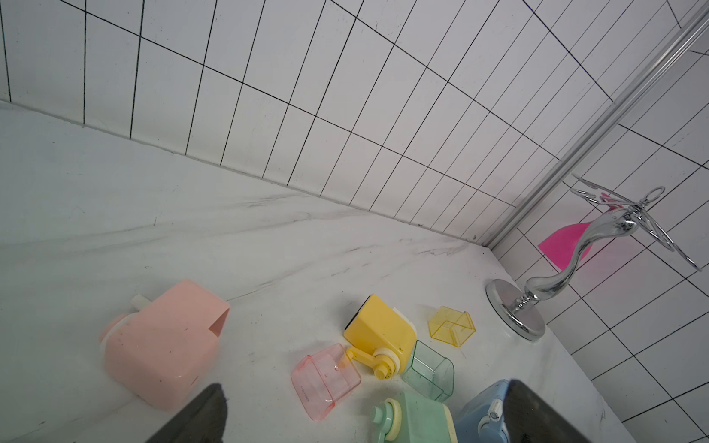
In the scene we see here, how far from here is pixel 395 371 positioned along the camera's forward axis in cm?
34.2

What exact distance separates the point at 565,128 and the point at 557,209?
7.69 inches

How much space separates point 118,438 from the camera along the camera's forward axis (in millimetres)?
204

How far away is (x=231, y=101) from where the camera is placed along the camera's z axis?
0.47 m

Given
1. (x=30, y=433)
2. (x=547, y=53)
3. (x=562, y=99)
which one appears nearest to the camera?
(x=30, y=433)

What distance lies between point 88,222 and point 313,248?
0.901ft

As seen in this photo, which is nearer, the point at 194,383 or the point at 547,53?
the point at 194,383

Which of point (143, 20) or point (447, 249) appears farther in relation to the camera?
point (447, 249)

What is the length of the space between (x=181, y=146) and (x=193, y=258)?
0.791ft

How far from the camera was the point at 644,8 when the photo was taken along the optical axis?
0.57 m

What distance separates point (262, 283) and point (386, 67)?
39.7 cm

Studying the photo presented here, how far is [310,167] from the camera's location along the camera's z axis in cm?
58.7

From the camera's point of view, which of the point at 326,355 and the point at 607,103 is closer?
the point at 326,355

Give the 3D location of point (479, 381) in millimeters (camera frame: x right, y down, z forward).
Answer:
(196, 236, 450)

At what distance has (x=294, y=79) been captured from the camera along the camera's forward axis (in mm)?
483

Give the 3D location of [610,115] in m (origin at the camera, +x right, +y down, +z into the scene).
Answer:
(0.611, -0.237, 0.701)

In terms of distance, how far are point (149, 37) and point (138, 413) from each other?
16.94 inches

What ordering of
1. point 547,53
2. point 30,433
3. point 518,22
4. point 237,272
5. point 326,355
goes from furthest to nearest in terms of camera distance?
point 547,53 → point 518,22 → point 237,272 → point 326,355 → point 30,433

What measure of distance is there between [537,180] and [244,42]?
0.76m

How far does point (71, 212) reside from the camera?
30.7cm

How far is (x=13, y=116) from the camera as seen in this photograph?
0.36 metres

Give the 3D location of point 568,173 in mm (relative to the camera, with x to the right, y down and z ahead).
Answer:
(559, -115, 763)

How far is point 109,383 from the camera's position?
223 millimetres
